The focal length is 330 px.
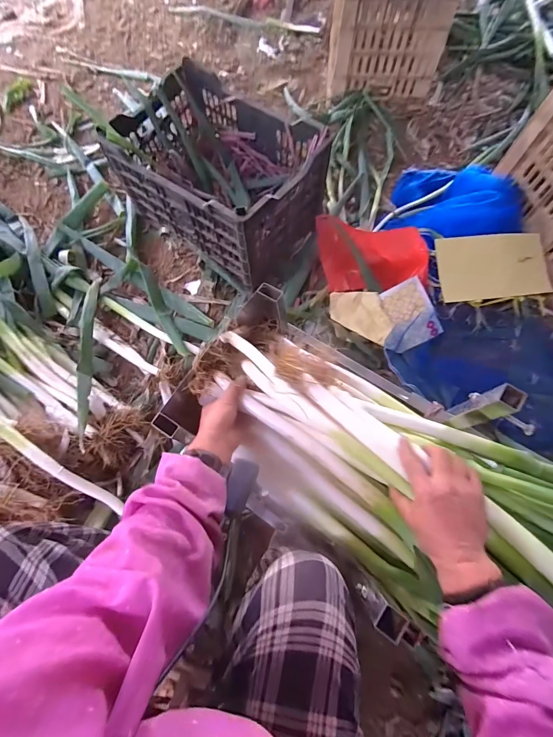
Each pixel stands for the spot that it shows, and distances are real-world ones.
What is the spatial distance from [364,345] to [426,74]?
3.049ft

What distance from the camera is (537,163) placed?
2.771 feet

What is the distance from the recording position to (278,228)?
82.8 cm

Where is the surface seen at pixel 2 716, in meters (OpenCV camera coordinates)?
(-0.140, 0.177, 0.170)

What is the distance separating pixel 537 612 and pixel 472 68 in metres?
1.573

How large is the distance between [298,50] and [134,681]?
1737mm

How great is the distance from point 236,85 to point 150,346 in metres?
1.030

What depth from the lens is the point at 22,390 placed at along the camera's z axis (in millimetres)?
694

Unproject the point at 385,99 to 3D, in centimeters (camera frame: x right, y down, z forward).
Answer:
(36.4, -90.1, 111.5)

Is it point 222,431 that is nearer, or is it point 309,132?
point 222,431

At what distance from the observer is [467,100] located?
1131 mm

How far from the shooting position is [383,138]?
1.080 m

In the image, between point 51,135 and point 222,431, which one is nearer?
point 222,431

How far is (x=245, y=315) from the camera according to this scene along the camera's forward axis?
1.933 feet

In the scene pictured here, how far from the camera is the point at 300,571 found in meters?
0.341

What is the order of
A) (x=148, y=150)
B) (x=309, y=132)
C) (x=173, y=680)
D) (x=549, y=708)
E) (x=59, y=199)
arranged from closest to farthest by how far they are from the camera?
(x=549, y=708)
(x=173, y=680)
(x=309, y=132)
(x=148, y=150)
(x=59, y=199)

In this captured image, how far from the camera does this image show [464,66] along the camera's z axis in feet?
3.747

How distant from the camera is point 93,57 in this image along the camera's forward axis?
1270 mm

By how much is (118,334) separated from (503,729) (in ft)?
3.126

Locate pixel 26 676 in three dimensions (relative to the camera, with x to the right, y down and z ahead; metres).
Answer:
(-0.140, 0.172, 0.186)

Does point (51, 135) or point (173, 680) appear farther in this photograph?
point (51, 135)

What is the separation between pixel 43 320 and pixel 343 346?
78.5 centimetres

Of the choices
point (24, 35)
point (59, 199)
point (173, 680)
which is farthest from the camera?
point (24, 35)
